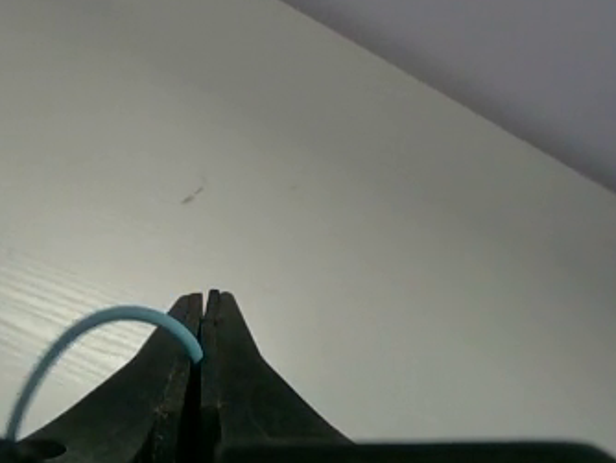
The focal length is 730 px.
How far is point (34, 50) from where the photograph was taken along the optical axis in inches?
18.11

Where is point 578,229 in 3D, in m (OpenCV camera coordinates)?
(0.237, -0.002, 0.670)

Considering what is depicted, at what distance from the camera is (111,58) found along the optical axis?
486mm

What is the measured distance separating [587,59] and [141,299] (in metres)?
0.382

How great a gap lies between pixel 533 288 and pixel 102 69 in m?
0.388

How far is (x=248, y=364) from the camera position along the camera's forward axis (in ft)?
0.340

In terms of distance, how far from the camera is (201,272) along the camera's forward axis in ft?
1.576

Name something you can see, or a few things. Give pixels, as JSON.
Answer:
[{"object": "thin blue cable", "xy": [128, 314]}]

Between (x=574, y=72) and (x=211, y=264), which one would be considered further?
(x=574, y=72)

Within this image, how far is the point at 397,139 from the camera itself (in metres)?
0.593

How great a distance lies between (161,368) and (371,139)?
1.618ft

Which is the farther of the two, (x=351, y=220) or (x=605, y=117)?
(x=605, y=117)

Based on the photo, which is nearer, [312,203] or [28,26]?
[28,26]

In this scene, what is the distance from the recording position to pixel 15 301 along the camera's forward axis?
416mm

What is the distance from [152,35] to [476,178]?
0.293m

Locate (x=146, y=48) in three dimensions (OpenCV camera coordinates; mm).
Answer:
(-114, -129, 503)

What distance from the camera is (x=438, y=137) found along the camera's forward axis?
0.617 m

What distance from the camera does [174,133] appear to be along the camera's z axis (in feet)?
1.627
